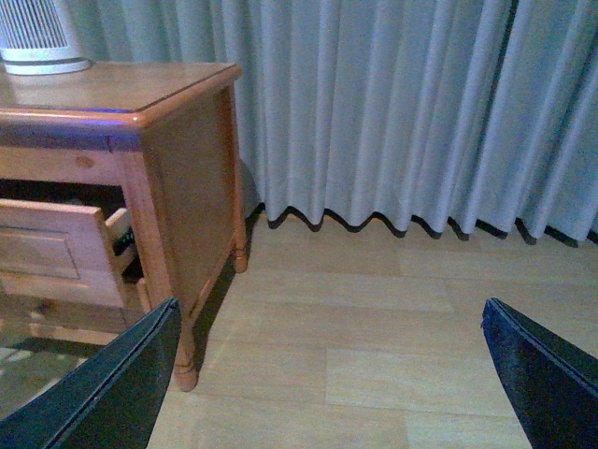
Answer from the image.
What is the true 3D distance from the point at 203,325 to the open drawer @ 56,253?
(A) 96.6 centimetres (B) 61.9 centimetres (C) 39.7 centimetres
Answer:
(C) 39.7 centimetres
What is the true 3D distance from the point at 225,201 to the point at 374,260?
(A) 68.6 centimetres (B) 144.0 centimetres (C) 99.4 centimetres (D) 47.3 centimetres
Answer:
(D) 47.3 centimetres
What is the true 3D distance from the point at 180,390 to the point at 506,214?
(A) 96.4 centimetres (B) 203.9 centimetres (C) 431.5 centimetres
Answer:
(A) 96.4 centimetres
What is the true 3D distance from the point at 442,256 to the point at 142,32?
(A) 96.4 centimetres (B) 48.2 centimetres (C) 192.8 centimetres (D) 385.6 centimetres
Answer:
(A) 96.4 centimetres
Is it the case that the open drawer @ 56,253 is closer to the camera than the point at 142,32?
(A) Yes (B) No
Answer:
(A) Yes
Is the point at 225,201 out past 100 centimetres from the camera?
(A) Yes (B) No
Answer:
(B) No
